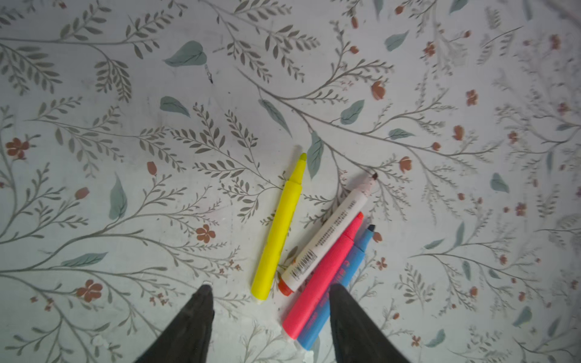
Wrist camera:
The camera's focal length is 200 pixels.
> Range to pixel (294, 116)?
About 7.1in.
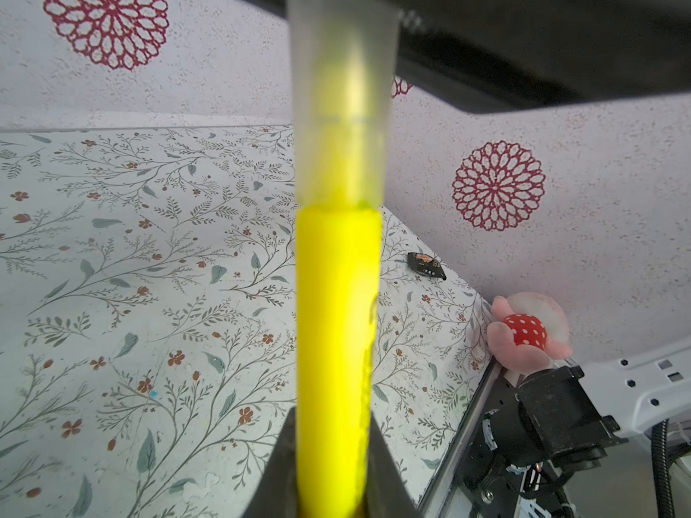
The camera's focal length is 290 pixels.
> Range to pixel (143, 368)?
About 11.5in.
